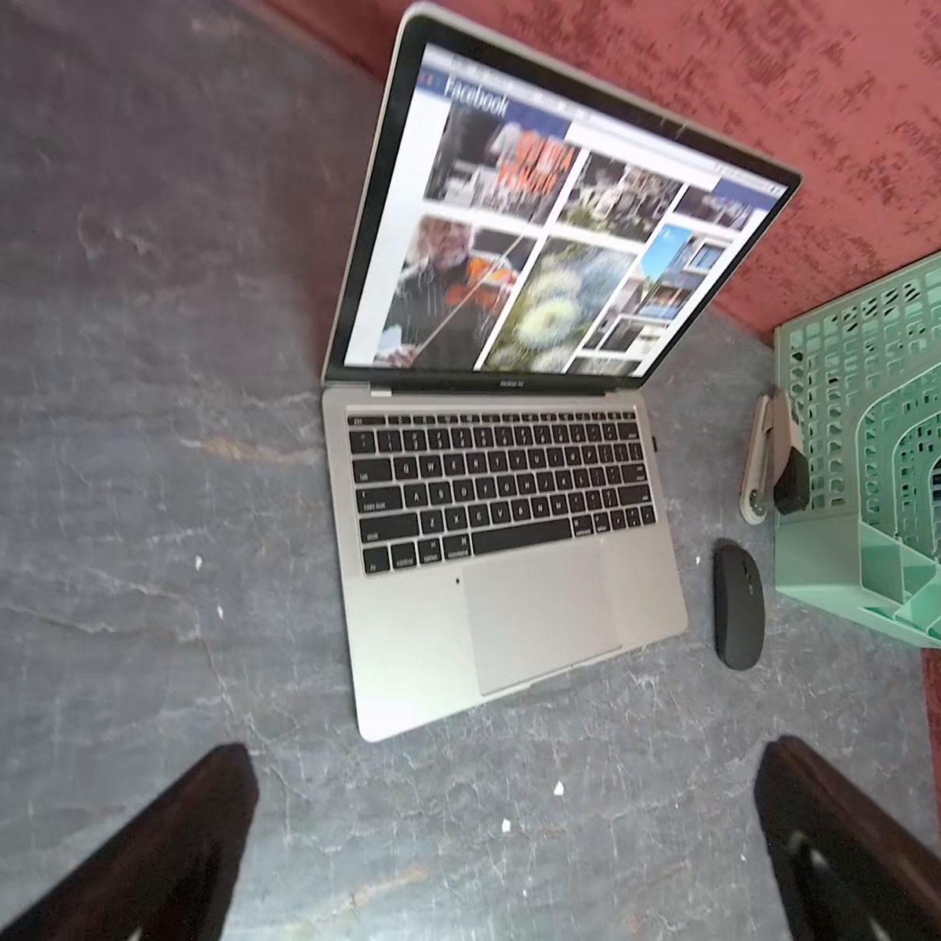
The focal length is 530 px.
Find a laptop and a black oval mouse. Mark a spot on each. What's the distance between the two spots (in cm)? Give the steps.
Laptop: pixel (561, 220), depth ≈ 32.1 cm
Black oval mouse: pixel (739, 586), depth ≈ 51.6 cm
Difference in the image plane ≈ 31.6 cm
Depth difference = 51.6 − 32.1 = 19.5 cm
Total distance = √(difference in the image plane² + depth difference²) = √(31.6² + 19.5²) = 37.1 cm
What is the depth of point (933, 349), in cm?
52.1
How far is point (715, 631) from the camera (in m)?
0.517
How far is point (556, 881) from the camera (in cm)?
37.7
